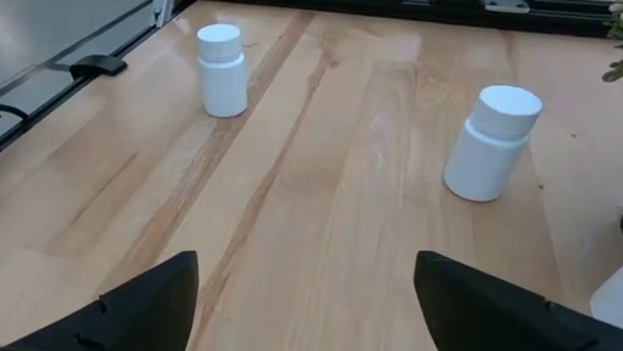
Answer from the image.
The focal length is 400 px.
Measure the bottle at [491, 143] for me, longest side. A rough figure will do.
8 cm
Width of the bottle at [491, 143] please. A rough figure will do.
4 cm
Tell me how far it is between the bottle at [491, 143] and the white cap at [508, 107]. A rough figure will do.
2 cm
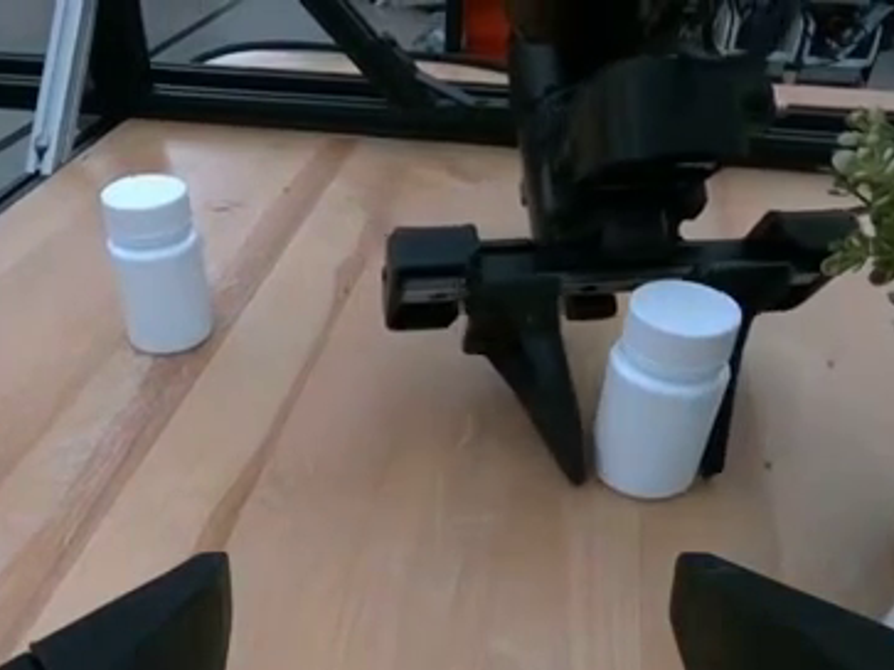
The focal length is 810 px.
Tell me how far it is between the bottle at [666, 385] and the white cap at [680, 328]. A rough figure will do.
2 cm
